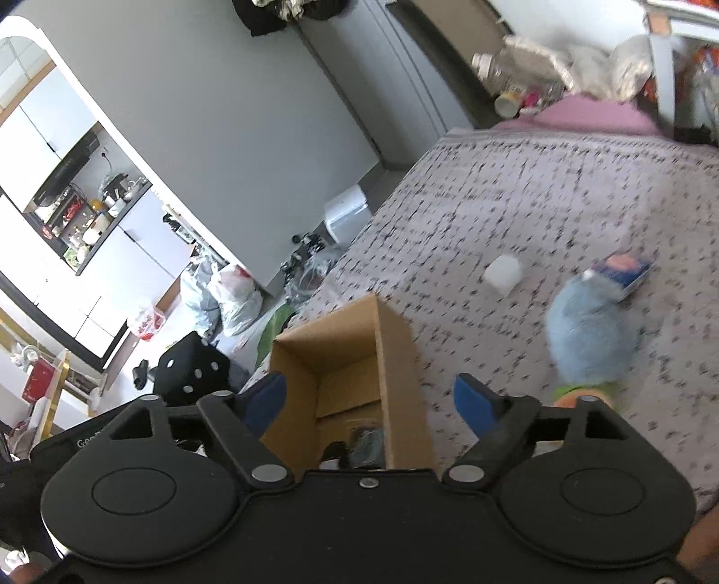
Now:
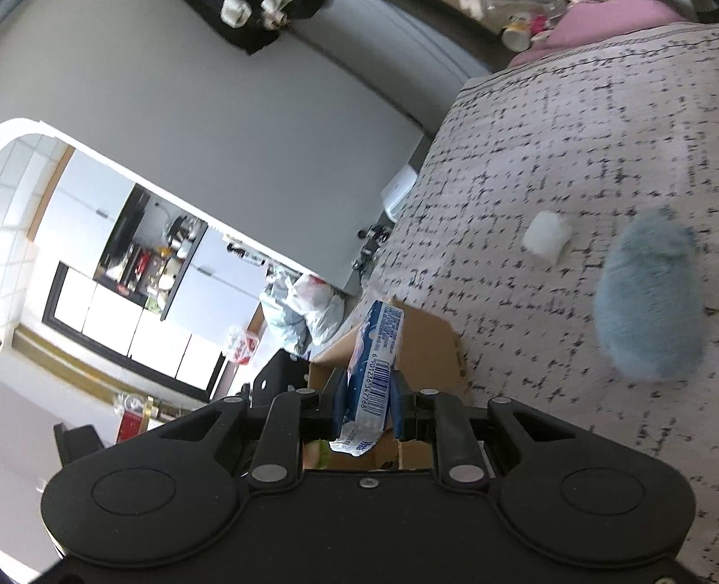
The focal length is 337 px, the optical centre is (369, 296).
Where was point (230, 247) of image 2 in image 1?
[167, 218]
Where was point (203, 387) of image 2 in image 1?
[100, 354]
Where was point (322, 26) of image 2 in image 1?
[328, 32]
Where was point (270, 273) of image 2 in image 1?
[196, 254]
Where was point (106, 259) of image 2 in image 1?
[41, 196]
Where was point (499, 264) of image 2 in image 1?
[456, 289]
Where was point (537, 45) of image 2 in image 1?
[524, 117]
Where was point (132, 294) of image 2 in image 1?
[54, 240]
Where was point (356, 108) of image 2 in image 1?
[327, 119]
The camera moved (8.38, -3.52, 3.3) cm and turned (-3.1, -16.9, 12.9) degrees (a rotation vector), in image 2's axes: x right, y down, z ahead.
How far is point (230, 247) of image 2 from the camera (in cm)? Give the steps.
In image 1: (167, 218)
Lens distortion: too large to triangulate
Depth ≈ 158.6 cm
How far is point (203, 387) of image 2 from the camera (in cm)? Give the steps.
In image 1: (100, 354)
Lens distortion: too large to triangulate
Depth ≈ 283.4 cm
